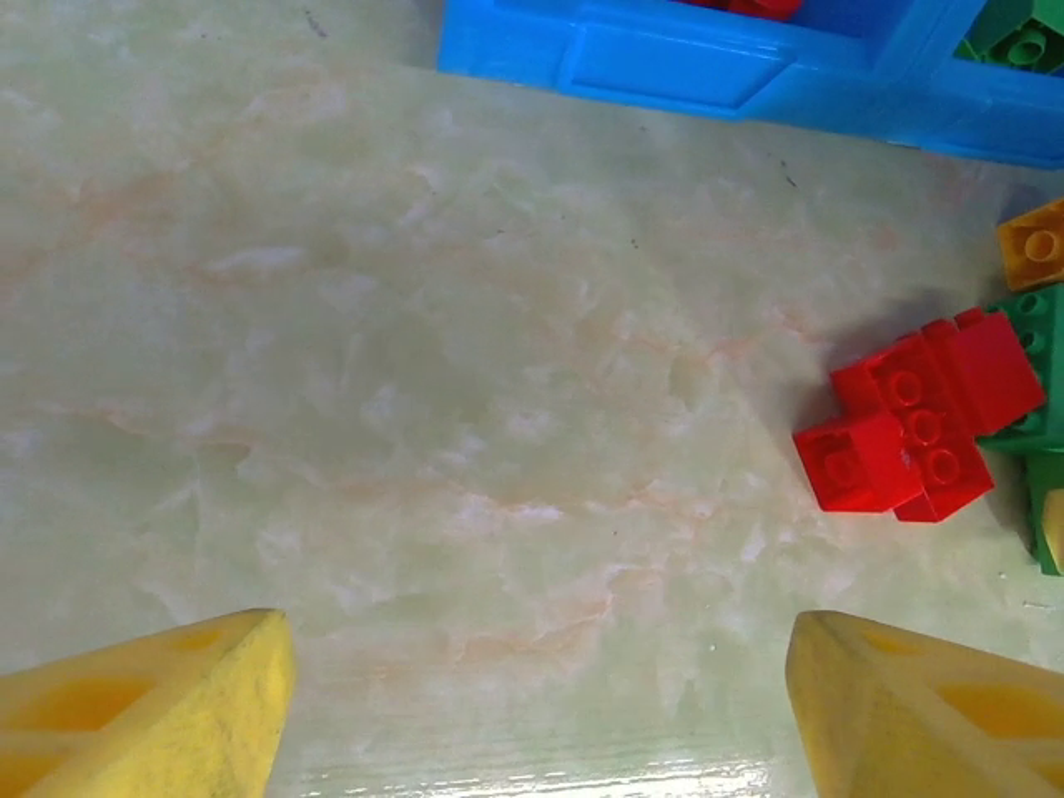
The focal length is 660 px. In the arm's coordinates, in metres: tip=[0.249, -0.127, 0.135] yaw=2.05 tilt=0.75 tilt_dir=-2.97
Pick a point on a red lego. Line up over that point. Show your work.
Red lego: at (858, 469)
Where the gripper would land: (437, 562)
Error right in the picture ≈ 0.140 m
Error up in the picture ≈ 0.032 m
Picture right, in the arm's axes = (cos(yaw), sin(yaw)) = (cos(2.05), sin(2.05)) = (-0.461, 0.887)
Picture up, in the arm's axes = (-sin(yaw), cos(yaw)) = (-0.887, -0.461)
Move = error right × picture right + error up × picture up = 0.140 × (-0.461, 0.887) + 0.032 × (-0.887, -0.461) = (-0.093, 0.109) m
Target = tip + move = (0.249, -0.127) + (-0.093, 0.109) = (0.156, -0.018) m
Length of the move = √((-0.093)² + 0.109²) = 0.143 m
Lined up before the move (within 0.02 m)? 0.143 ≥ 0.02, so no
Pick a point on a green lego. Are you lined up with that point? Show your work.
Green lego: at (1018, 34)
Where the gripper would land: (437, 562)
Error right in the picture ≈ 0.241 m
Error up in the picture ≈ 0.226 m
Picture right, in the arm's axes = (cos(yaw), sin(yaw)) = (cos(2.05), sin(2.05)) = (-0.461, 0.887)
Picture up, in the arm's axes = (-sin(yaw), cos(yaw)) = (-0.887, -0.461)
Move = error right × picture right + error up × picture up = 0.241 × (-0.461, 0.887) + 0.226 × (-0.887, -0.461) = (-0.312, 0.110) m
Target = tip + move = (0.249, -0.127) + (-0.312, 0.110) = (-0.063, -0.017) m
Length of the move = √((-0.312)² + 0.110²) = 0.331 m
Lined up (within 0.02 m)? 0.331 ≥ 0.02, so no
